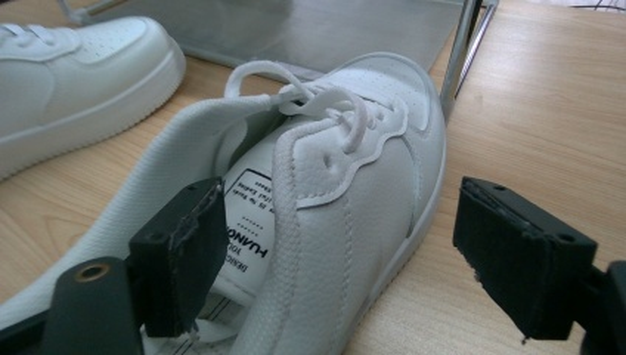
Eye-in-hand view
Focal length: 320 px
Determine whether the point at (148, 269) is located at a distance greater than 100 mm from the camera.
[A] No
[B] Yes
A
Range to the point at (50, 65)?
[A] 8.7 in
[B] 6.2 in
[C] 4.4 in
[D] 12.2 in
A
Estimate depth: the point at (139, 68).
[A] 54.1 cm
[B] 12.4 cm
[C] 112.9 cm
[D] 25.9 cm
D
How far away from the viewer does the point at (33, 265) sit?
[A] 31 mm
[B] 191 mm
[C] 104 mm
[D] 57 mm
B
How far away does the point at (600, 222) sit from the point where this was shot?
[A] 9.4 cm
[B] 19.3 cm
B
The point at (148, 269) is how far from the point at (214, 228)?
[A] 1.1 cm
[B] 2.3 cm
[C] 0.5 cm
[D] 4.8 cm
B
